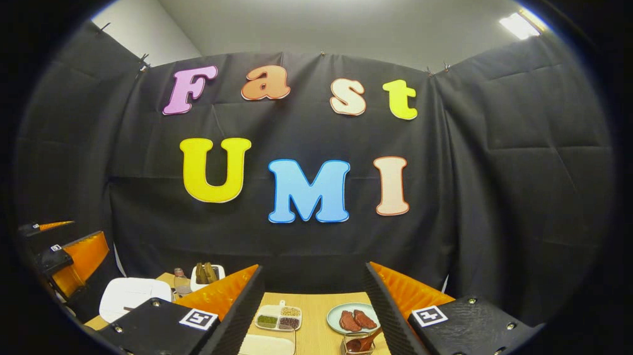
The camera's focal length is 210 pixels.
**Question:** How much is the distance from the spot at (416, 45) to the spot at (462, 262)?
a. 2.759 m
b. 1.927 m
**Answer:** b.

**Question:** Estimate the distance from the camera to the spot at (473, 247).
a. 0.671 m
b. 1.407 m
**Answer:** a.

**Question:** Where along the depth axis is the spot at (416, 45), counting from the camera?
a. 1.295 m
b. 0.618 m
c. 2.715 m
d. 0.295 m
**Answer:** a.

